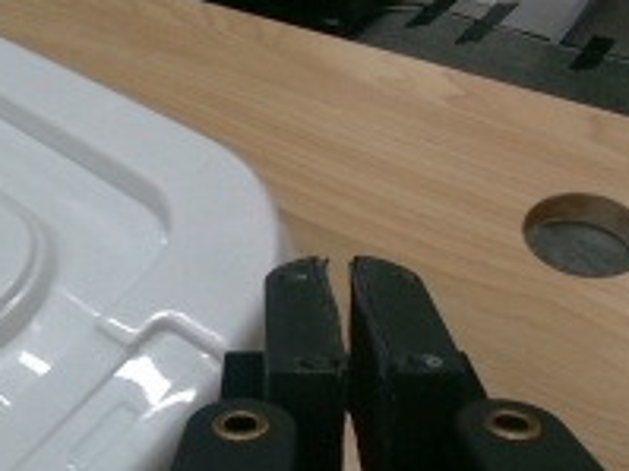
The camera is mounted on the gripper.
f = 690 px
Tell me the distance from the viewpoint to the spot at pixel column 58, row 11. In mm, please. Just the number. 477
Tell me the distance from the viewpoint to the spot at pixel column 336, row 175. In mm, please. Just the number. 331
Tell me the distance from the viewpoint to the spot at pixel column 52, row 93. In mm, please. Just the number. 179
